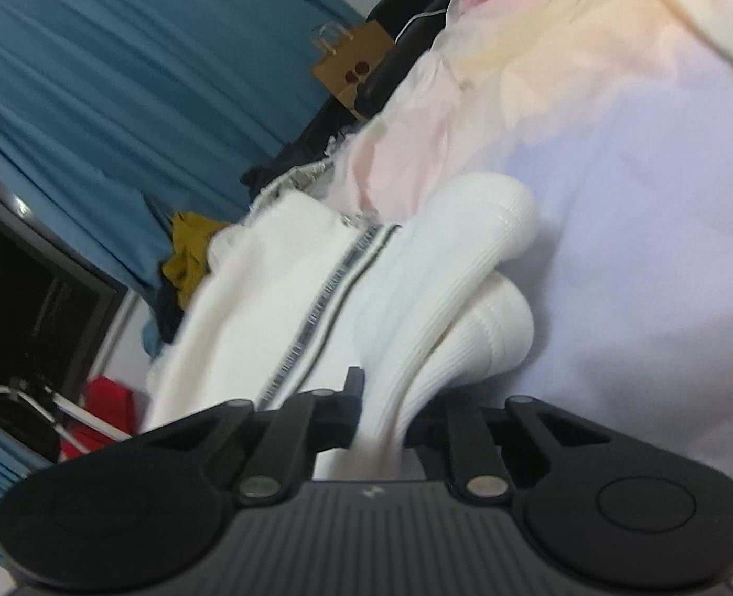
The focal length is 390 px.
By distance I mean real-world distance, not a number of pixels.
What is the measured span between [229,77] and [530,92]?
57.58 inches

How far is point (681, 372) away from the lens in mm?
94

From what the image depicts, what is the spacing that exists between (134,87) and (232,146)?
488 millimetres

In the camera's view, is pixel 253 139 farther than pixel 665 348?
Yes

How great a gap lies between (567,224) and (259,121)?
4.819ft

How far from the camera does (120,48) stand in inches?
42.65

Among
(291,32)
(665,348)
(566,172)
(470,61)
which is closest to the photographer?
(665,348)

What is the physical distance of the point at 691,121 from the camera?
114mm

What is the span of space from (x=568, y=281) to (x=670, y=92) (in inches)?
4.42

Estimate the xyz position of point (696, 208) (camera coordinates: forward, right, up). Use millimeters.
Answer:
(107, 125, 33)

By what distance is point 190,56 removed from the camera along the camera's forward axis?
1206 millimetres

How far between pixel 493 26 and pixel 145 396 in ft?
5.247

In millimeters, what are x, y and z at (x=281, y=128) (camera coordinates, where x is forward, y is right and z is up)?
(1415, -336, 662)

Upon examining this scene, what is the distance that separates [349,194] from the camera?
1.115 ft

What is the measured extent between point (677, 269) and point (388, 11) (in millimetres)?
1363

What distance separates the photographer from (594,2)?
173mm

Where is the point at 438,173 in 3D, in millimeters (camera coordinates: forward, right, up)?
(258, 49, 86)

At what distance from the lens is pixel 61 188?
3.489 ft

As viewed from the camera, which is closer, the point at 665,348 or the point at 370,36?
the point at 665,348

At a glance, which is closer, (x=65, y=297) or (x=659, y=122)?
(x=659, y=122)

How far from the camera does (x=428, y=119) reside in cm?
32.5

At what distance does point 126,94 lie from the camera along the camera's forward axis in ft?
3.746

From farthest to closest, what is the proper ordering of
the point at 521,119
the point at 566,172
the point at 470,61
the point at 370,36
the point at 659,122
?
1. the point at 370,36
2. the point at 470,61
3. the point at 521,119
4. the point at 566,172
5. the point at 659,122
